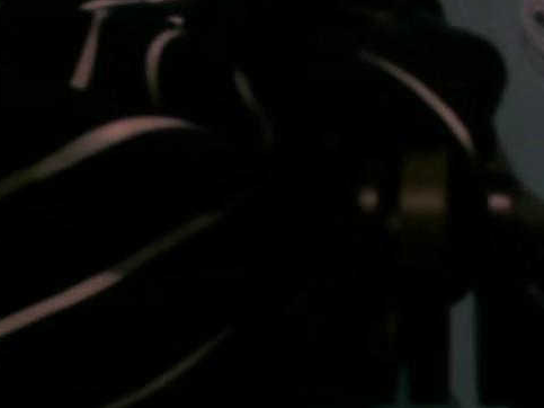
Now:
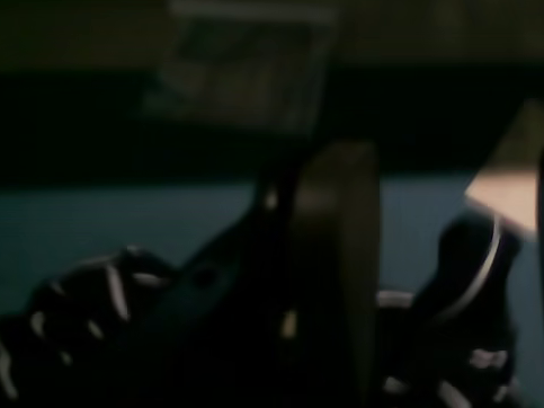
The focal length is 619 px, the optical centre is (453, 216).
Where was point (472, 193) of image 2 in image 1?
out of view
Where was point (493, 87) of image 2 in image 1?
out of view
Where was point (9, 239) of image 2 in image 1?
out of view
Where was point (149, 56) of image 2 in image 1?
out of view
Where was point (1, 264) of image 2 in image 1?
out of view
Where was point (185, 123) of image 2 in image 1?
out of view
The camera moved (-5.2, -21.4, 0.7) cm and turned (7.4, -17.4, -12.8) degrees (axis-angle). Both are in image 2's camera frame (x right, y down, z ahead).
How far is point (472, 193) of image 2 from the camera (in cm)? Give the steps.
In image 1: out of view, so can't triangulate
Depth: about 34.6 cm
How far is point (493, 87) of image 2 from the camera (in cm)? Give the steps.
In image 1: out of view, so can't triangulate
Depth: about 37.7 cm
